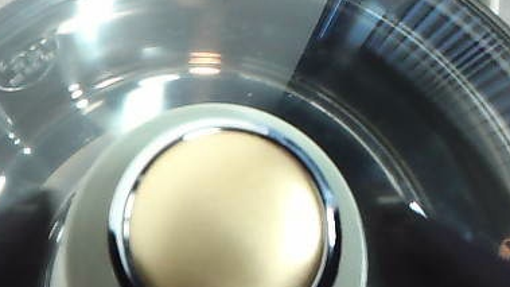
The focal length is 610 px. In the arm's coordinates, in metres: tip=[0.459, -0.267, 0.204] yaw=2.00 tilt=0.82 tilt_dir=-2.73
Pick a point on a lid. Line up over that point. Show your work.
Lid: at (113, 19)
Where the gripper would land: (208, 205)
Error right in the image ≈ -0.032 m
Error up in the image ≈ 0.083 m
Image right, in the arm's axes = (cos(yaw), sin(yaw)) = (cos(2.00), sin(2.00)) = (-0.416, 0.909)
Image up, in the arm's axes = (-sin(yaw), cos(yaw)) = (-0.909, -0.416)
Move = error right × image right + error up × image up = -0.032 × (-0.416, 0.909) + 0.083 × (-0.909, -0.416) = (-0.062, -0.064) m
New position = tip + move = (0.459, -0.267) + (-0.062, -0.064) = (0.397, -0.331) m
Distance to move = √((-0.062)² + (-0.064)²) = 0.089 m
Lined up before the move (within 0.02 m)? 0.089 ≥ 0.02, so no
